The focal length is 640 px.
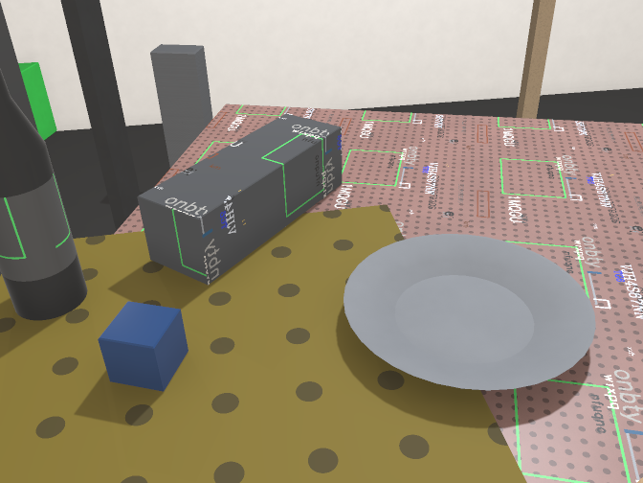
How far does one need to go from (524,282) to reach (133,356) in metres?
0.32

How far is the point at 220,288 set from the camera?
551 millimetres

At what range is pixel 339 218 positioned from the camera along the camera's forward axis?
0.64 m

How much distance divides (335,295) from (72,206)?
2.10m

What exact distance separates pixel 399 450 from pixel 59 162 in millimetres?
2641

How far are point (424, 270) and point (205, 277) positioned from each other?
18.9 centimetres

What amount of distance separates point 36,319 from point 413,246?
323 mm

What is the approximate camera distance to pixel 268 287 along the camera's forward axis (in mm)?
551

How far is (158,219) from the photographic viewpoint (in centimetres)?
55.1

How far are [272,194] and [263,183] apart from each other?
19 mm

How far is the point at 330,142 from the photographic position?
0.65 metres

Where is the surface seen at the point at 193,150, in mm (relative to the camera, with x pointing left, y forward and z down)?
(157, 785, -111)

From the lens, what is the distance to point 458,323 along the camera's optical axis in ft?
1.64

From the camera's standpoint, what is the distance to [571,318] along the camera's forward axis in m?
0.48

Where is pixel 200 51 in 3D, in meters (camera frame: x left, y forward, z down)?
(0.382, 2.016, -0.599)

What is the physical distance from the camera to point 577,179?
27.42 inches

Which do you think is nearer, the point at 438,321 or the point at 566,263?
the point at 438,321

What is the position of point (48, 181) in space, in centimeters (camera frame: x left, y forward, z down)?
(20.6, 47.9, -4.5)

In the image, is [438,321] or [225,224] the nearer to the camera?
[438,321]

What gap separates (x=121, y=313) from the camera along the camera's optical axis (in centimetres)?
45.9
